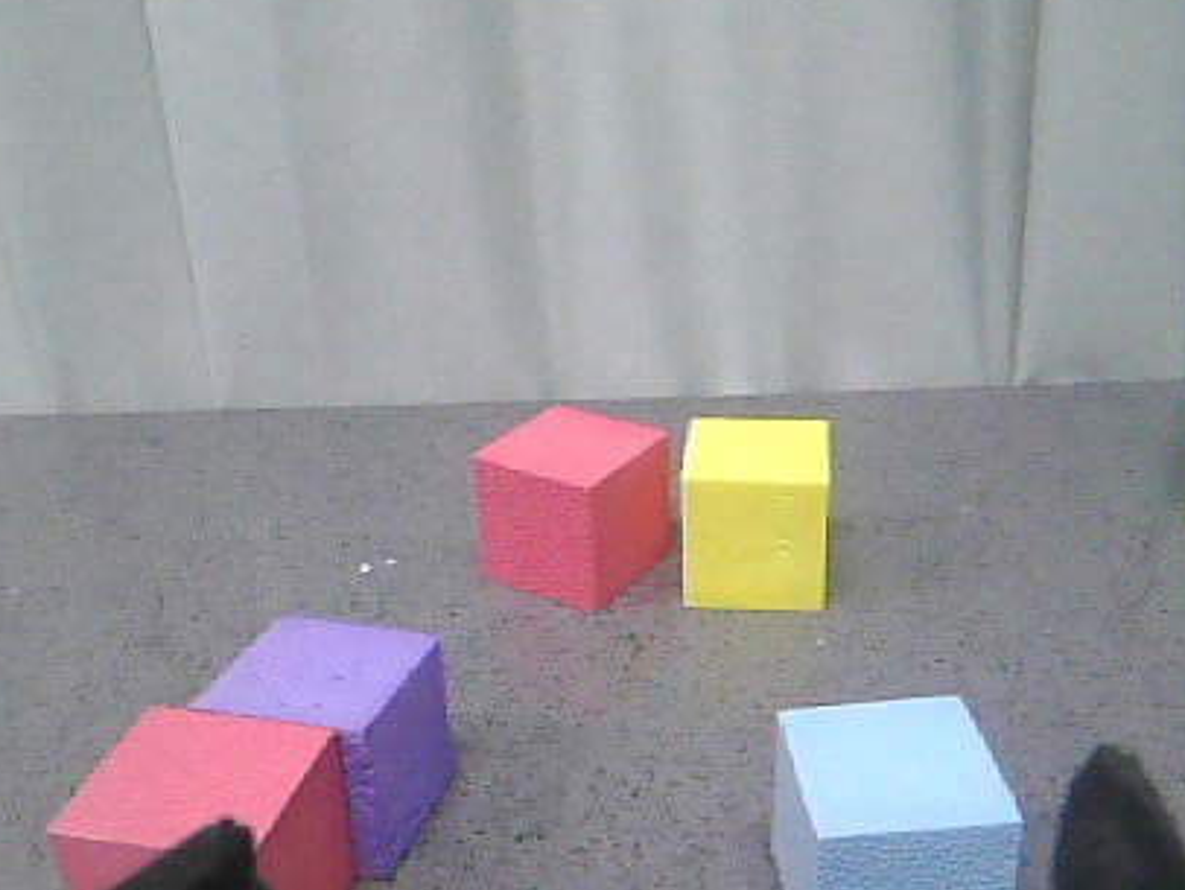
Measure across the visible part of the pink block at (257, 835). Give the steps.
Actual size: about 8.5 cm
Opposite edges: (84, 782), (355, 865)
Apparent size = sqrt((355 - 84)^2 + (865 - 782)^2) = 283 px
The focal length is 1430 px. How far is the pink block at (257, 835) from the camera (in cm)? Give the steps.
Depth = focal length * actual size / apparent size = 1430 * 8.5 / 283 = 43.0 cm
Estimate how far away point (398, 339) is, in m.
0.776
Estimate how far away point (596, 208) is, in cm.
74.9
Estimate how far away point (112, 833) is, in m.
0.392
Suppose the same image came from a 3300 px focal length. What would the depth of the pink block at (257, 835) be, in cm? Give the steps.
Depth = focal length * actual size / apparent size = 3300 * 8.5 / 283 = 99.1 cm
